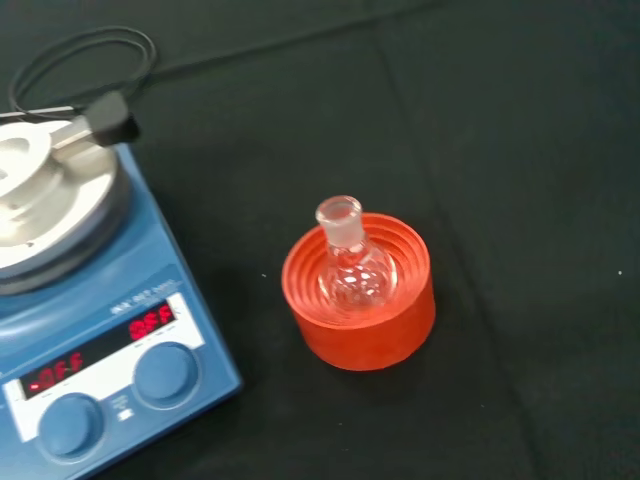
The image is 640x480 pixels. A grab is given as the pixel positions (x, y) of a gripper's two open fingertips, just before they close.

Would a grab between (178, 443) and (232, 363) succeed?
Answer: No

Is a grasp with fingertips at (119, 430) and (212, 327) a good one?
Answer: Yes

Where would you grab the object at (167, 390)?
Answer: [[135, 414], [190, 335]]

